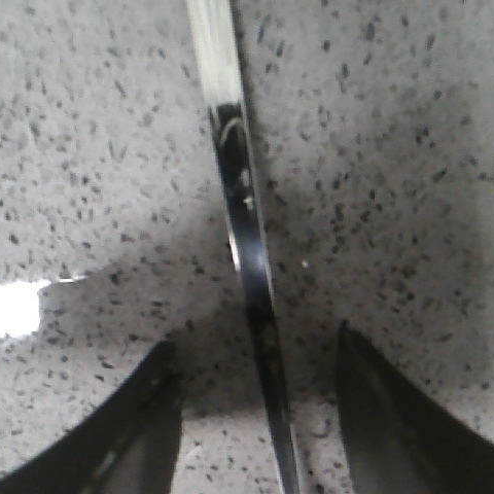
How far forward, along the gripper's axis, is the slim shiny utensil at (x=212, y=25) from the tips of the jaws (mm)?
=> Approx. 17 mm.
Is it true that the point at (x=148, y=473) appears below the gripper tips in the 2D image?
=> Yes.
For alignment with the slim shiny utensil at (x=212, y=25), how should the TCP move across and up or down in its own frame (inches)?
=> Left: 0.4 in, then up: 2.9 in.
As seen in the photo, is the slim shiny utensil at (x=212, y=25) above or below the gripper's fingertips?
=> Above.
